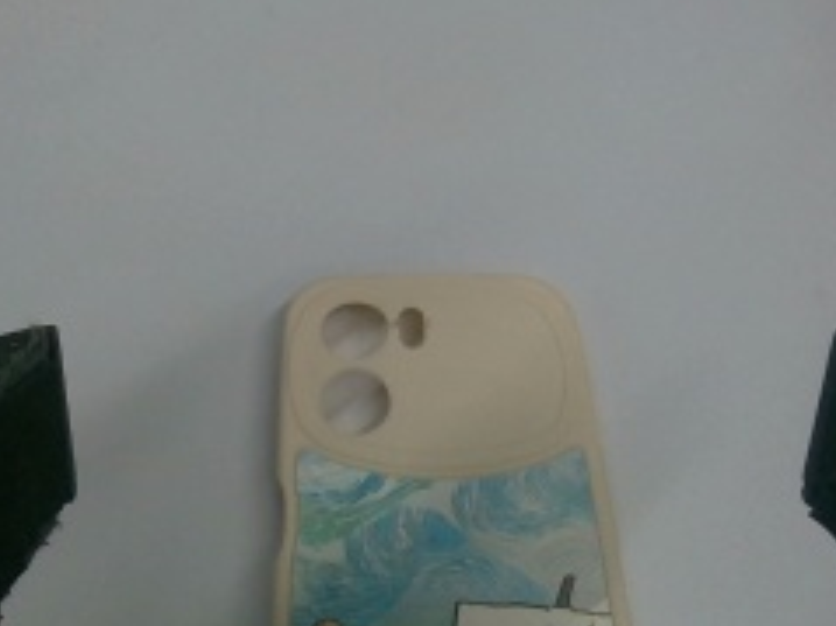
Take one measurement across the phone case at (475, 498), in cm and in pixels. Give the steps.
Real size ≈ 8.3 cm
Endpoints: (281, 498), (610, 498)
Size in the image = 610 - 281 = 329 px
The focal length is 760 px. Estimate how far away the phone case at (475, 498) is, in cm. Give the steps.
Distance = focal length · real size / size in the image = 760 · 8.3 / 329 = 19.2 cm
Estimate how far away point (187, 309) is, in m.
0.226
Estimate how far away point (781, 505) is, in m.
0.199
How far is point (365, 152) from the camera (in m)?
0.257
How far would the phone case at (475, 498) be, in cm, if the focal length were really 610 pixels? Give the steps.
Distance = focal length · real size / size in the image = 610 · 8.3 / 329 = 15.4 cm
